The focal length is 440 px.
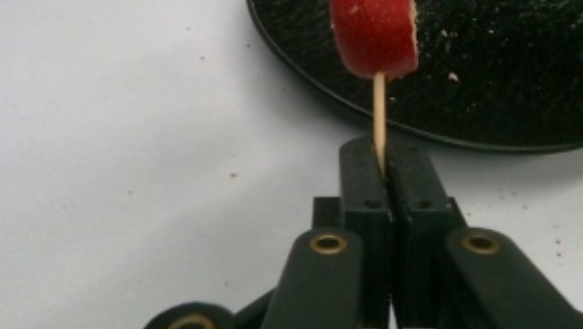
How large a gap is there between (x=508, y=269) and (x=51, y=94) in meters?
0.194

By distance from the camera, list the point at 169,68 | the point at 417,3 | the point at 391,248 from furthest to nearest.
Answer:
1. the point at 417,3
2. the point at 169,68
3. the point at 391,248

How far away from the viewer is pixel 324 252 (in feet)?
0.226

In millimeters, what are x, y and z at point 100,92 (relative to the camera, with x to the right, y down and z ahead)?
(-81, -31, 196)

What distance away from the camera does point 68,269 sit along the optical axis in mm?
150

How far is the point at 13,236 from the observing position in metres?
0.156

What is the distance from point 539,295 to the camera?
0.054m

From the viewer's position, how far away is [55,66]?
0.205 metres

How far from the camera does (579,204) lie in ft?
0.552

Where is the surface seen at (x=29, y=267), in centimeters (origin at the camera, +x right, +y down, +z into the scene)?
(-8.3, 3.3, 15.0)

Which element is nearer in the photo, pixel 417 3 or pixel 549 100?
pixel 549 100

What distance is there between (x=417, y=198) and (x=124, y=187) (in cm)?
12.4

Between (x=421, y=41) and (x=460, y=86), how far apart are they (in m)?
0.035

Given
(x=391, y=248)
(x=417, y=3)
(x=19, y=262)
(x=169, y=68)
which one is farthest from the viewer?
(x=417, y=3)

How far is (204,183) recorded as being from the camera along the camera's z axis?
17.0 cm

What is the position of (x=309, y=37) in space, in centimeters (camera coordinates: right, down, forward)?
(0.9, -5.8, 19.8)

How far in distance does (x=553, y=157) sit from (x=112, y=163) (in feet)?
0.598

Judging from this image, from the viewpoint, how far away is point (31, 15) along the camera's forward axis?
0.226 metres

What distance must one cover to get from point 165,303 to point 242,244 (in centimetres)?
3.0

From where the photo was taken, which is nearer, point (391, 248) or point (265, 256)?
point (391, 248)

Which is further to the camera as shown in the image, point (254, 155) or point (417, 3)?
point (417, 3)

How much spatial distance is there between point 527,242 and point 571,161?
5.2cm

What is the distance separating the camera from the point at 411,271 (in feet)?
0.240
